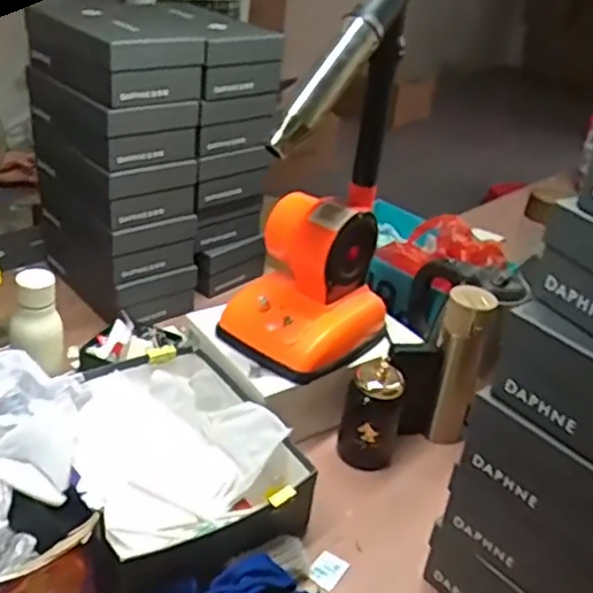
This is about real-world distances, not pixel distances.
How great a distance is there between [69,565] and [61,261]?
0.71 meters

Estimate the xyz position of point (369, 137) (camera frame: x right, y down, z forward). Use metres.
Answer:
(0.097, -0.213, 0.940)

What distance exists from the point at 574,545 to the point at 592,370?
0.573ft

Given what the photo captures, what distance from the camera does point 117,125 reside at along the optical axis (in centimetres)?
102.5

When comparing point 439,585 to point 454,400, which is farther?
point 454,400

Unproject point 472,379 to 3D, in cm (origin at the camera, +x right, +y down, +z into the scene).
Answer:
(25.0, 11.8, 100.8)

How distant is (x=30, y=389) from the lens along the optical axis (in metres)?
0.78

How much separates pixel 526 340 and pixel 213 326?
509 mm

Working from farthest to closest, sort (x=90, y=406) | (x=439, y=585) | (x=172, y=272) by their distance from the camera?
(x=172, y=272) > (x=90, y=406) > (x=439, y=585)

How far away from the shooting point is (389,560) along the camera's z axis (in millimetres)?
865

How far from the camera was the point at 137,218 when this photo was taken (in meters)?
1.12

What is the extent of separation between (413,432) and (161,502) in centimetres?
39.5

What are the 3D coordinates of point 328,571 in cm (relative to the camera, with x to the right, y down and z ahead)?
(3.7, 32.1, 83.2)

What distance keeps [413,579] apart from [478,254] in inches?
22.89

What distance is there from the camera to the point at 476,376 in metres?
1.01

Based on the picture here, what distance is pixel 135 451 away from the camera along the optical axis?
0.91 metres

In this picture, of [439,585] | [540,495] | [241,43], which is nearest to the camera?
[540,495]

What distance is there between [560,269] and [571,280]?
0.01 m

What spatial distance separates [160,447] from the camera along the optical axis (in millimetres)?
913

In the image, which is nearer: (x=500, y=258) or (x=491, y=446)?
(x=491, y=446)

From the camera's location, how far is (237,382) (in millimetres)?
973

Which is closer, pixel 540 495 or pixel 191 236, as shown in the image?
pixel 540 495

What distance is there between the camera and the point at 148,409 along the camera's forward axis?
0.95 metres
